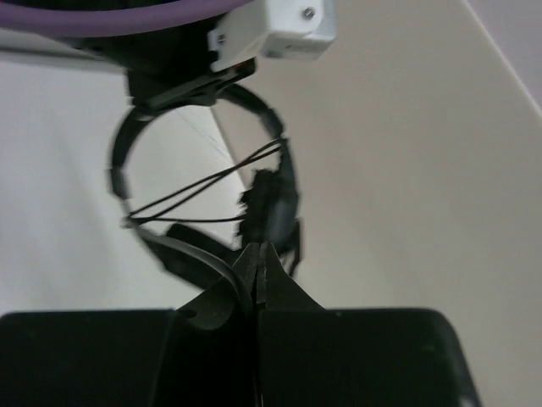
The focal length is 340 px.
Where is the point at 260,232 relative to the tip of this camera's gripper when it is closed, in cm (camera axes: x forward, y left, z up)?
(14.1, 0.5, -0.4)

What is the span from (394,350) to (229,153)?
0.815 meters

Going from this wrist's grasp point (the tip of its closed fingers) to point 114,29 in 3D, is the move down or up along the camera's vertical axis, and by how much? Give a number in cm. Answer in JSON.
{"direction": "up", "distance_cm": 9.8}

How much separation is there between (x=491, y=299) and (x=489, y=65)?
0.343m

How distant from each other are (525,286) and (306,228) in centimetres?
38.8

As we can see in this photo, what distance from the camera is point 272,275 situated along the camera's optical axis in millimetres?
101

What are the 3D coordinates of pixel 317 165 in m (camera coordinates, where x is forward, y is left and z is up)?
(0.669, -0.089, 0.080)

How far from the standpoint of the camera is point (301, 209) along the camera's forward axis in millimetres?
719

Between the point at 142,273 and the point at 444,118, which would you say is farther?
the point at 142,273

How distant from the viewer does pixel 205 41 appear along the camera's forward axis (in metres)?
0.201

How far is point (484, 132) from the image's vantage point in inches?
18.62

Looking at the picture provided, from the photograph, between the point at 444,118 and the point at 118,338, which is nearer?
the point at 118,338

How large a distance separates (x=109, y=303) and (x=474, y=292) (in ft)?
1.888

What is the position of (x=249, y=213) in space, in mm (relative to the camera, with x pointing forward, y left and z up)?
(304, 21, -7)

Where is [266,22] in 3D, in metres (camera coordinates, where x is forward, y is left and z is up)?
(0.167, 0.003, 0.092)

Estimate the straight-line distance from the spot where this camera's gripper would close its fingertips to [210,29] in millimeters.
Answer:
137

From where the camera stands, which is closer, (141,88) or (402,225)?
(141,88)

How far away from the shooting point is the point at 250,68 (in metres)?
0.213

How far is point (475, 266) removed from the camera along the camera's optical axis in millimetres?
513

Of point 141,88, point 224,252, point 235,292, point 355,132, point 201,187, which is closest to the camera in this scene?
point 235,292

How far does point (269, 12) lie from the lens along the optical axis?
16.6 centimetres

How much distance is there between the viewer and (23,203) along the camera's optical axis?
1.666ft

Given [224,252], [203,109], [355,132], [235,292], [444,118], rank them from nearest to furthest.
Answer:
1. [235,292]
2. [224,252]
3. [444,118]
4. [355,132]
5. [203,109]

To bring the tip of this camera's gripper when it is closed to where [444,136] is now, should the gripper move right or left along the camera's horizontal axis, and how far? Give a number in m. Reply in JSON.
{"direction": "right", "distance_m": 0.267}

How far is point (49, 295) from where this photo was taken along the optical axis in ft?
1.575

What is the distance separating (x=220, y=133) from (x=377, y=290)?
51.3cm

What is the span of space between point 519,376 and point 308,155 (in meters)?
0.502
